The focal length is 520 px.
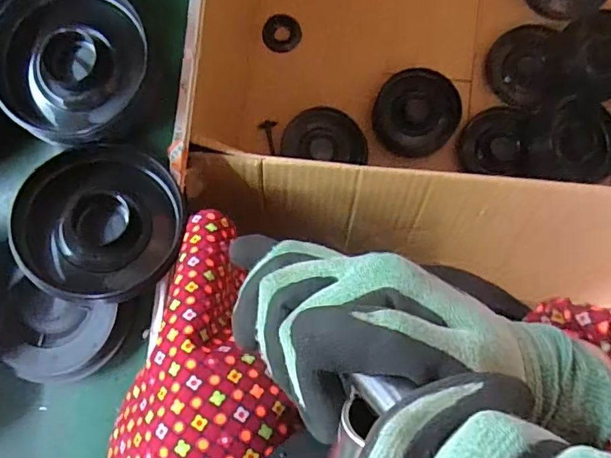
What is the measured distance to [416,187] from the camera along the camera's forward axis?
0.462m

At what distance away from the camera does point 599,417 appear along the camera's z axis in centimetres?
21.6

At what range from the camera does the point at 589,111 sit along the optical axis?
0.779 m

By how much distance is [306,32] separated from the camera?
2.828ft

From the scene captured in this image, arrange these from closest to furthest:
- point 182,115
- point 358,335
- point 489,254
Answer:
point 358,335
point 182,115
point 489,254

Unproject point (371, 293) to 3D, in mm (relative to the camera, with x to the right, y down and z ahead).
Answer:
(25, 25, 204)

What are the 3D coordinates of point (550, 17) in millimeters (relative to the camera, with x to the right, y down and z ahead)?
(363, -315, 803)

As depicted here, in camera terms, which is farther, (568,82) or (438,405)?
(568,82)

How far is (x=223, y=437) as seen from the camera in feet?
0.887

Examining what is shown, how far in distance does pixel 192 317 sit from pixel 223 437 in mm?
74

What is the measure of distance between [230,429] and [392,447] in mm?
154

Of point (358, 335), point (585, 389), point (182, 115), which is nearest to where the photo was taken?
point (358, 335)

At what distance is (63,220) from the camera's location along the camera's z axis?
381 millimetres

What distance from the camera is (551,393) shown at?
0.213 m

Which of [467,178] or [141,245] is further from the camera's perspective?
[467,178]

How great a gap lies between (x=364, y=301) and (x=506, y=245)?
1.272 ft

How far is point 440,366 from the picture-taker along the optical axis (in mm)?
182

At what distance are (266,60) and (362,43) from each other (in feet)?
0.533

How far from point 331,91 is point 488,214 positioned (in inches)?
17.13

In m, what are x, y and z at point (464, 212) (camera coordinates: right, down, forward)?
(0.146, -0.016, 0.489)

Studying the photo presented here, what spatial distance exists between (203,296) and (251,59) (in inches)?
24.02

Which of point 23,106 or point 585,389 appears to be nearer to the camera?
point 585,389

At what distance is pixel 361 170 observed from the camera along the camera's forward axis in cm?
45.4
